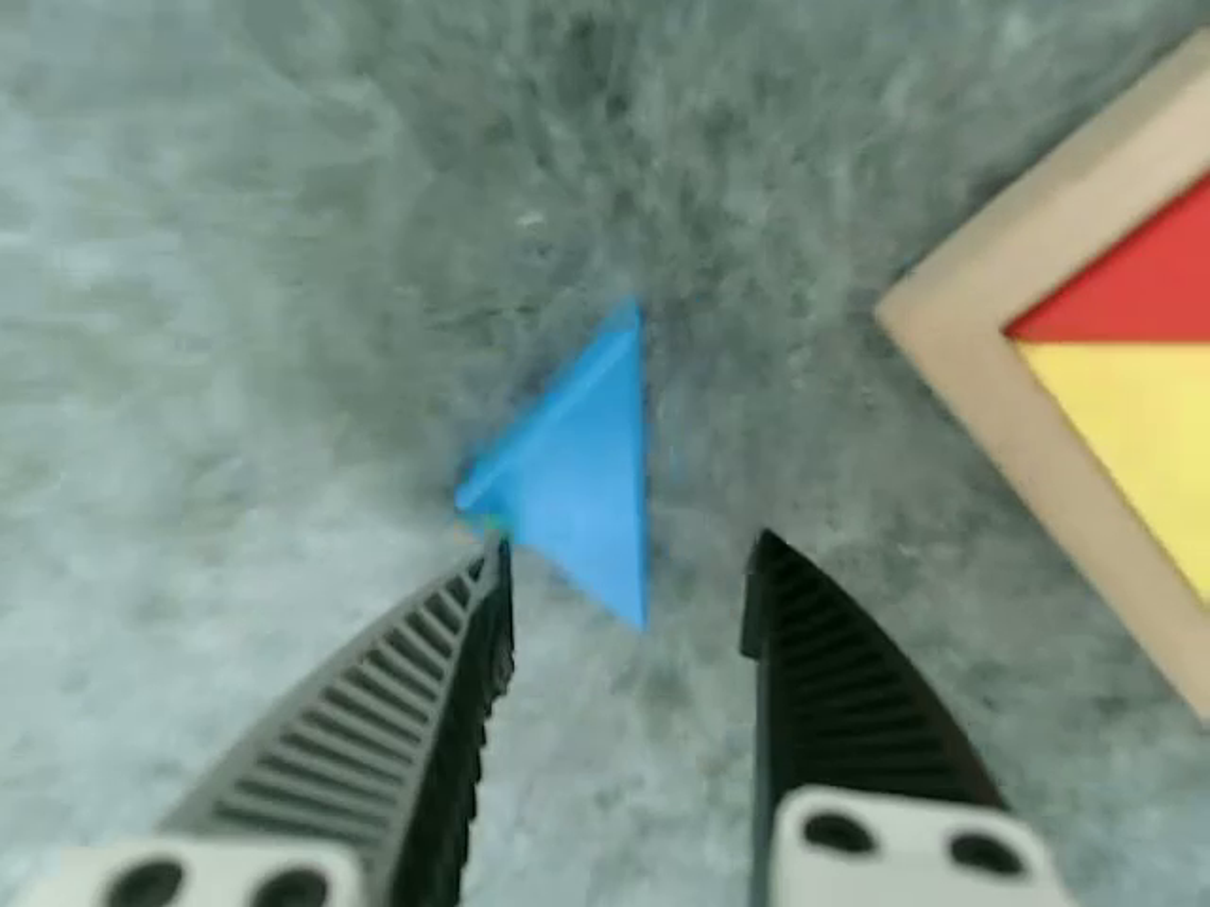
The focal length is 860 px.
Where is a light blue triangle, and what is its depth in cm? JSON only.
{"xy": [566, 463], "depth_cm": 11.2}
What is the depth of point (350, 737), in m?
0.087
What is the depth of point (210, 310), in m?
0.102
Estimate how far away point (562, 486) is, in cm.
11.4
